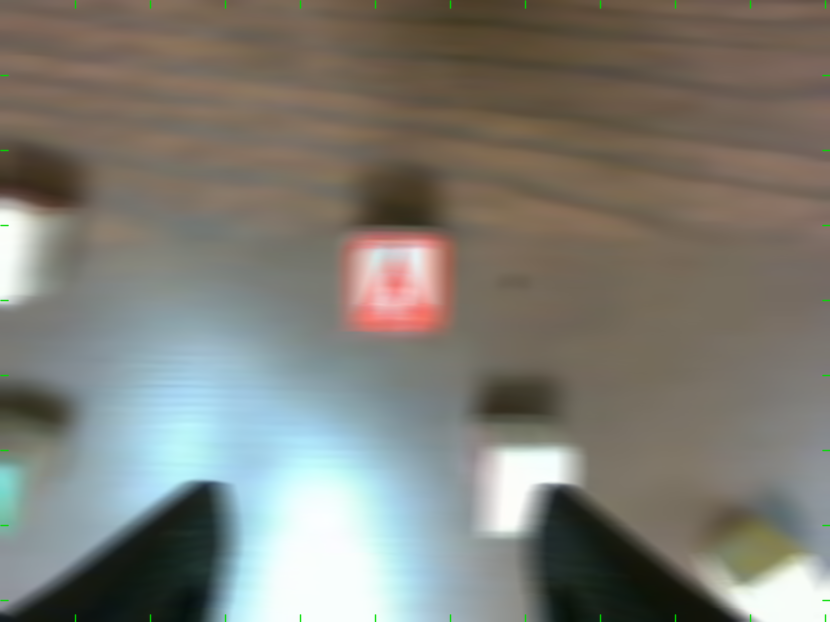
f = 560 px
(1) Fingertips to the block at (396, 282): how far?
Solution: 9.7 cm
